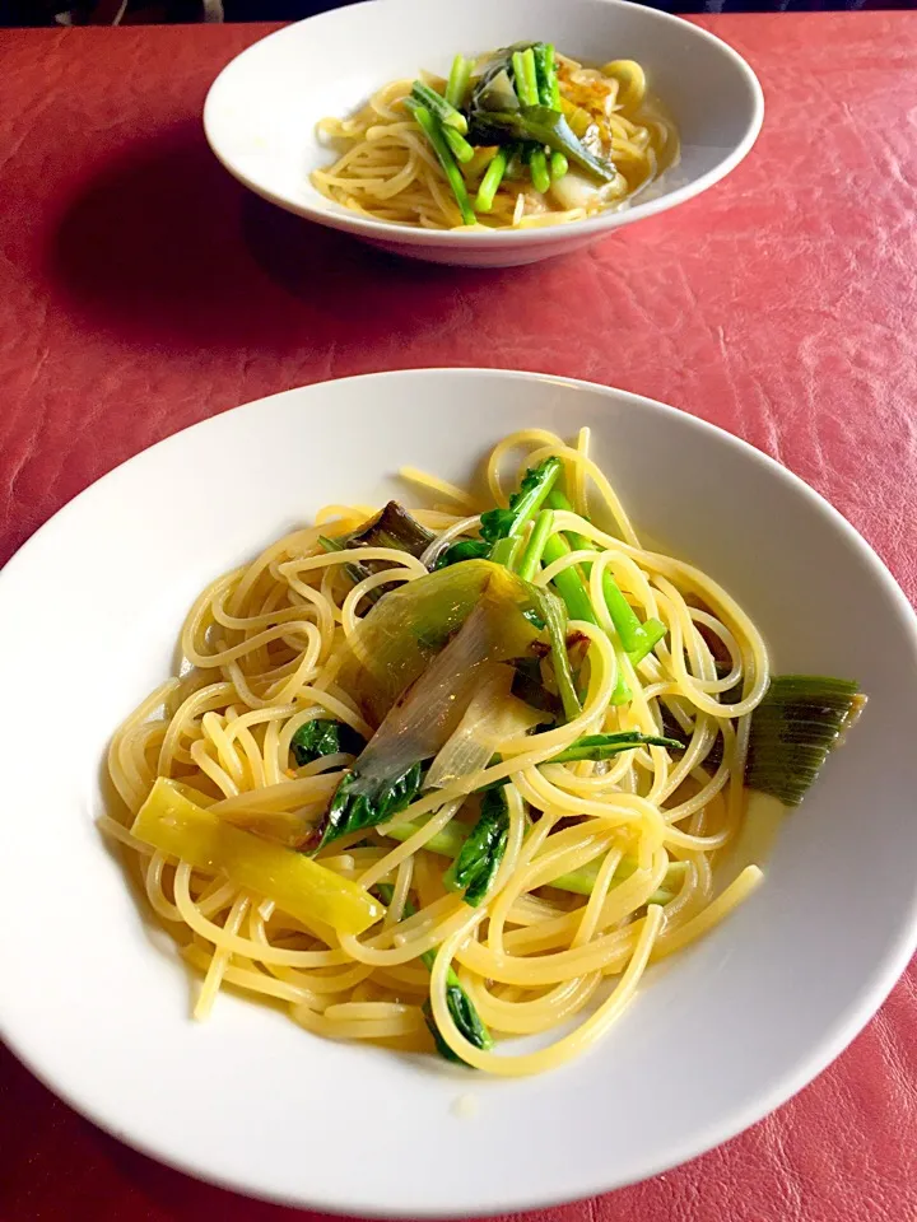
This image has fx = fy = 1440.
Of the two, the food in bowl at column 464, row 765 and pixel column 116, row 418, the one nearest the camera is the food in bowl at column 464, row 765.
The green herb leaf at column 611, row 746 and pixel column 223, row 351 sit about 22.3 centimetres from each other.
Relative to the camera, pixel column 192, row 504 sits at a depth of 38.1 centimetres.
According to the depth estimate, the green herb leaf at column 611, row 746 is 34.2 centimetres from the camera.
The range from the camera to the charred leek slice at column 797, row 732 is 34.0 centimetres.
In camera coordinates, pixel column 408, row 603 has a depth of 35.6 centimetres.
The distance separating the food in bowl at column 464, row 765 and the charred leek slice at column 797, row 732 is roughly 8.0 centimetres.
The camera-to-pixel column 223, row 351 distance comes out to 48.9 centimetres.
